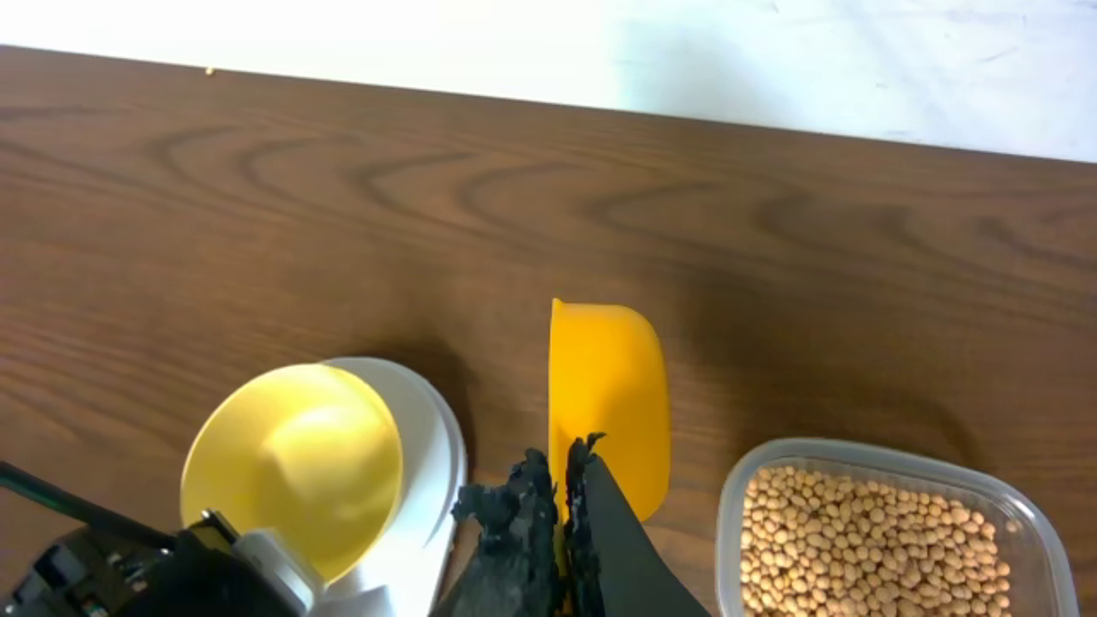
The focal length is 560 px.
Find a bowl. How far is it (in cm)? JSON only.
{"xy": [295, 460], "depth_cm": 33.6}
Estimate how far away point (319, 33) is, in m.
0.470
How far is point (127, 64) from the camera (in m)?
0.542
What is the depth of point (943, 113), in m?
0.428
